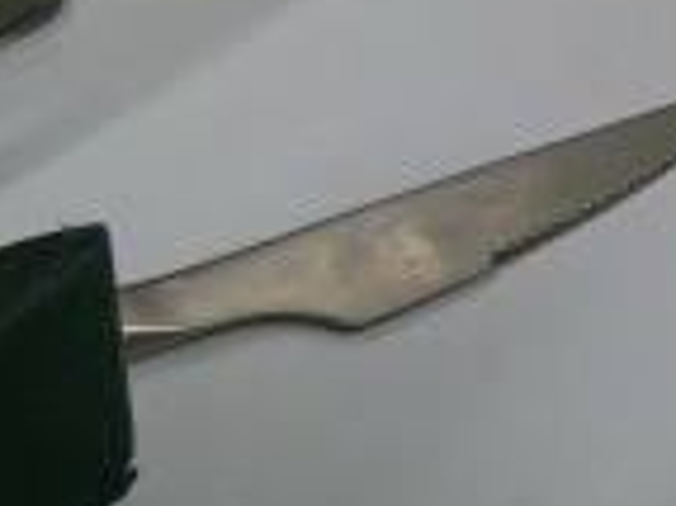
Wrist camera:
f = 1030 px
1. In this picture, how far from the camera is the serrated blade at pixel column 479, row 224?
approximately 18.1 centimeters
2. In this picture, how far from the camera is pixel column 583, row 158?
approximately 18.9 centimeters
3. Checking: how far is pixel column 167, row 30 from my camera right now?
approximately 21.5 centimeters
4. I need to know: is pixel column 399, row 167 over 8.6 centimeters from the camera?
yes
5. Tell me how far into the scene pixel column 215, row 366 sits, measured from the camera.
approximately 16.7 centimeters
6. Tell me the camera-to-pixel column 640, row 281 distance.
approximately 17.3 centimeters
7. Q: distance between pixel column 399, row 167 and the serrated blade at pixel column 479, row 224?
approximately 2.0 centimeters
